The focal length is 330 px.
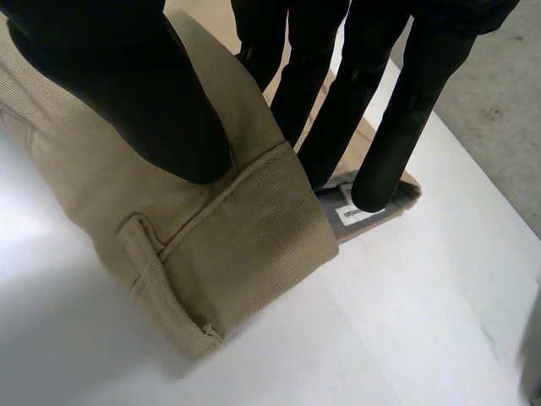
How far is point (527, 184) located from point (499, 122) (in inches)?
4.79

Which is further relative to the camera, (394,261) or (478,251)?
(478,251)

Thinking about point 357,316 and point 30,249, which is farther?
point 357,316

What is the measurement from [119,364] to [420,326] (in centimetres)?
23.4

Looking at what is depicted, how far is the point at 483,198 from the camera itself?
1.754ft

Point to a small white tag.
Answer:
(354, 216)

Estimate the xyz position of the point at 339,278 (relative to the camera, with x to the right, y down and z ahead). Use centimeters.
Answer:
(5.4, 5.9, 25.0)

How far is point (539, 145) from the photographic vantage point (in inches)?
22.05

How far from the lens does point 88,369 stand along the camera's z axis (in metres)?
0.14

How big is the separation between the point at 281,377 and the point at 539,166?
619 millimetres

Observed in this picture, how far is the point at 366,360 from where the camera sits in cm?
22.4

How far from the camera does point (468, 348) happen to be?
0.972 ft

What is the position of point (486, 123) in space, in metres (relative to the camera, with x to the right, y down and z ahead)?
(0.402, -0.140, 0.606)

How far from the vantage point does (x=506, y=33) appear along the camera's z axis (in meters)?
0.56

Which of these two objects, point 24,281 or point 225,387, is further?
point 225,387

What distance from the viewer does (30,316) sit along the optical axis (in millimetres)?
135

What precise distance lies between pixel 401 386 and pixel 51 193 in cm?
24.8

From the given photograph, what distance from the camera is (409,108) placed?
0.378 ft
